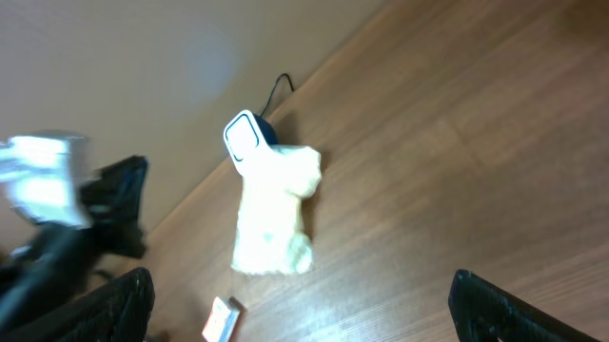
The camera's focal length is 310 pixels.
does the spot at pixel (415, 164) sit further than 20 cm away from the lens
Answer yes or no. Yes
does the spot at pixel (297, 148) sit further than 27 cm away from the lens
Answer yes or no. Yes
does the spot at pixel (344, 113) sit further than 40 cm away from the lens
Answer yes or no. Yes
does the spot at pixel (355, 31) sit further than 130 cm away from the lens
Answer yes or no. No
does the spot at pixel (166, 257) sit further than 58 cm away from the lens
Answer yes or no. Yes
does the spot at pixel (137, 161) sit further than 60 cm away from the lens
Answer yes or no. No
What's the z-distance of the spot at pixel (322, 136) from the camera? 57.5 cm
how far between the spot at pixel (297, 148) and the spot at pixel (137, 161) 29.2 cm
